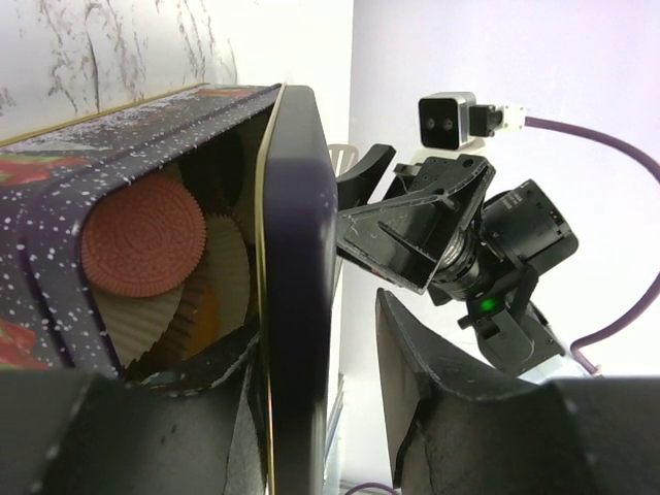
how far away is point (135, 67) from the camera in this shot
Answer in a sentence.

I'd say 0.163 m.

For the log: distance between point (135, 67) and point (483, 292)? Tell me briefly.

Roughly 0.314 m.

Has point (483, 292) got more than 0.2 m of space between it and the camera? Answer yes or no.

yes

What distance separates point (381, 446) from the camera? Tell me briefly.

Around 0.860 m.

